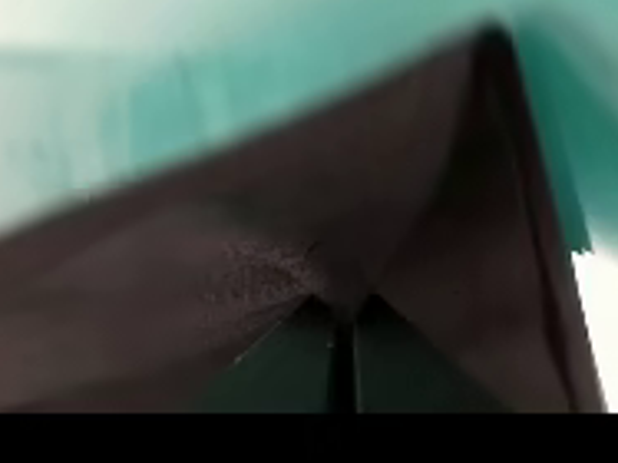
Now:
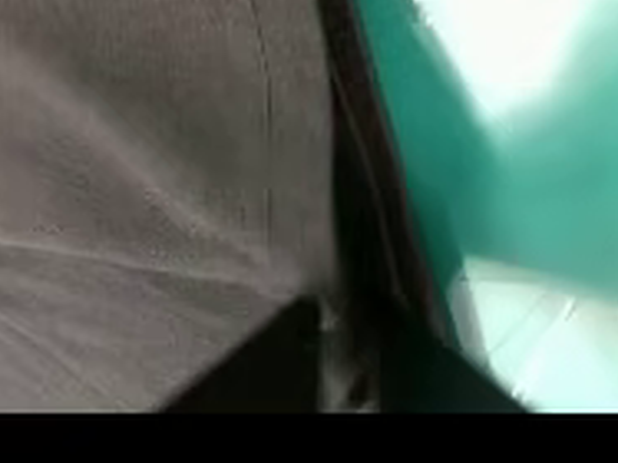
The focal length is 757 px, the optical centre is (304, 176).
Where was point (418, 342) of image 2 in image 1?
on the gripper
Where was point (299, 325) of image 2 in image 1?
on the gripper
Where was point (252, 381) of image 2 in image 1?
on the gripper
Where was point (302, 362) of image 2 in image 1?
on the gripper
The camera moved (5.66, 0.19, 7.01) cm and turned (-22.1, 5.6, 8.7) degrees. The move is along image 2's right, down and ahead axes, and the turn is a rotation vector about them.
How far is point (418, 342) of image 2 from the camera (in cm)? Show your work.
Same point in image 1: it moves with the camera, so can't triangulate
Estimated depth ≈ 12.7 cm
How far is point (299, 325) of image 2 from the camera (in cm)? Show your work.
Same point in image 1: it moves with the camera, so can't triangulate
Estimated depth ≈ 13.6 cm
